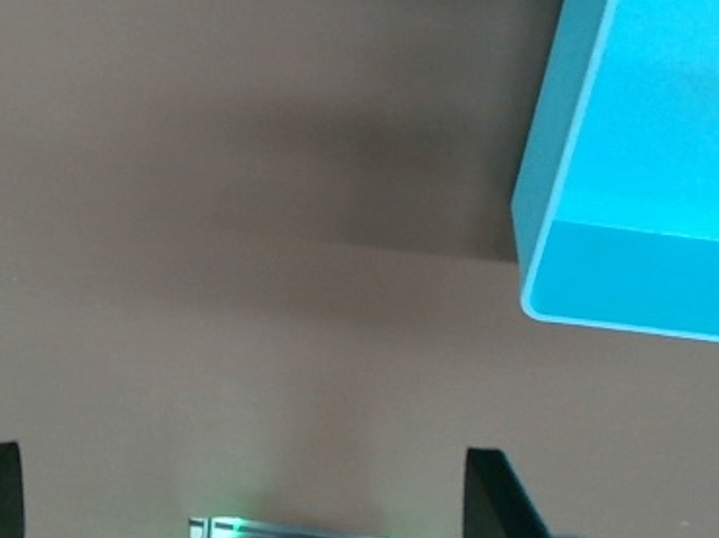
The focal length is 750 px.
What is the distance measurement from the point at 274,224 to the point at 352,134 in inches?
3.33

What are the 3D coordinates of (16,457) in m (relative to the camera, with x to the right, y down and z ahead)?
(-0.068, 0.037, 0.148)

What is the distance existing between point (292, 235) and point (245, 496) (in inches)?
10.45

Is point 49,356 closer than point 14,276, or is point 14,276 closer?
point 14,276

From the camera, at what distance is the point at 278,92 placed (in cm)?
45.7

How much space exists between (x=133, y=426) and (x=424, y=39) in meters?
0.390

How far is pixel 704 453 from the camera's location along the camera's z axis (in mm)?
618

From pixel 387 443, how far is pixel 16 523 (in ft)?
1.603

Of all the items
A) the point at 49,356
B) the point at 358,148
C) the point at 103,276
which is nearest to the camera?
the point at 358,148

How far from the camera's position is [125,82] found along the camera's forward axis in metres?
0.454

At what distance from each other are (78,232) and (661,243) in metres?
0.391

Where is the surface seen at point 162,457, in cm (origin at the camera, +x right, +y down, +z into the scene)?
(-16.6, 15.7, 63.6)

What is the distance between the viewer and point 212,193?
19.54 inches

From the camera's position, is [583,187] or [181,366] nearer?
[583,187]

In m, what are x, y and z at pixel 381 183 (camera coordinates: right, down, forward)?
(0.014, -0.056, 0.491)

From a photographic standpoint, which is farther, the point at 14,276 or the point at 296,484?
the point at 296,484

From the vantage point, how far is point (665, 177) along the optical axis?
19.09 inches

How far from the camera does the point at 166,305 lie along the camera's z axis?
549 millimetres

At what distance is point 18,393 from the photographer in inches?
23.66

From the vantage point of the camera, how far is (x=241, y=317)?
0.553 metres

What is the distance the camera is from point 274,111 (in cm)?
46.4

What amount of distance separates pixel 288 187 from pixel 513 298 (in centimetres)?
17.7

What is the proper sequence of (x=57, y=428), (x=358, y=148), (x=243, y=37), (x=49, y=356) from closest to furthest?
1. (x=243, y=37)
2. (x=358, y=148)
3. (x=49, y=356)
4. (x=57, y=428)
